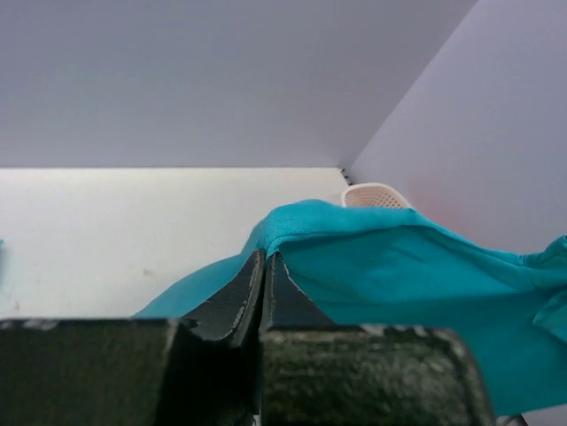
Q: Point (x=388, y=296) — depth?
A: About 233 millimeters.
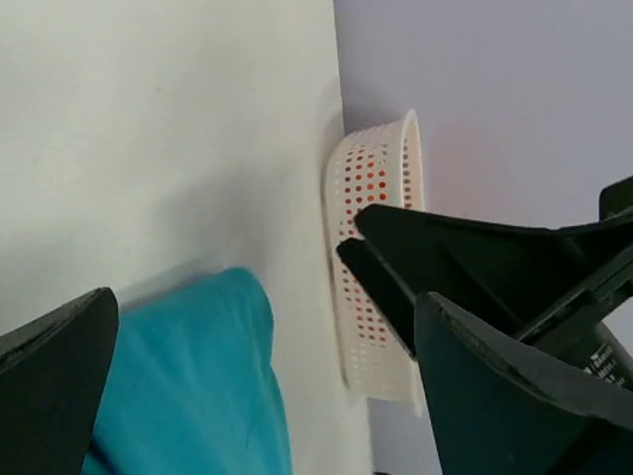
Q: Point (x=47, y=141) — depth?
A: About 210 millimeters.
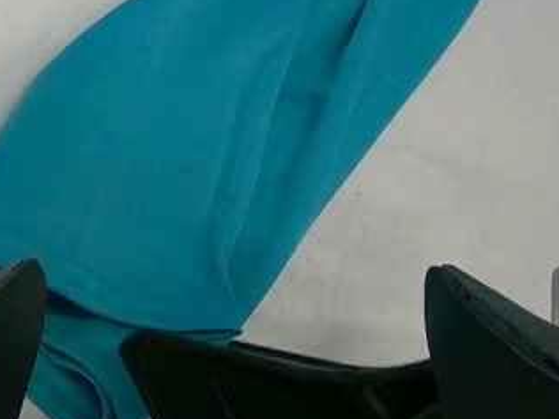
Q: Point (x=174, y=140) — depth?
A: About 319 millimeters.
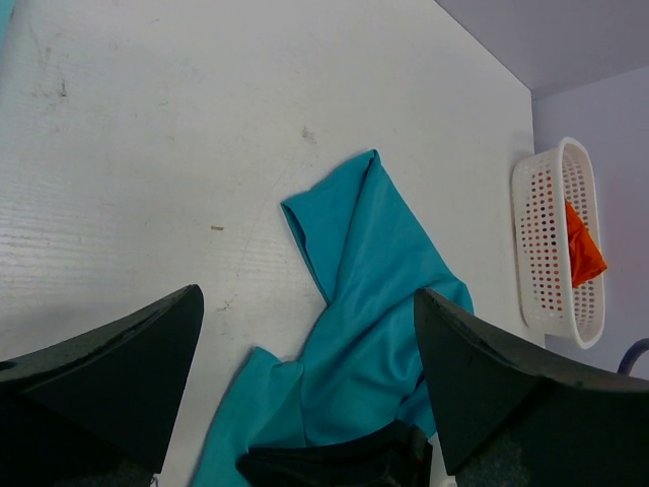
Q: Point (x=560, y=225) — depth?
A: About 613 millimeters.
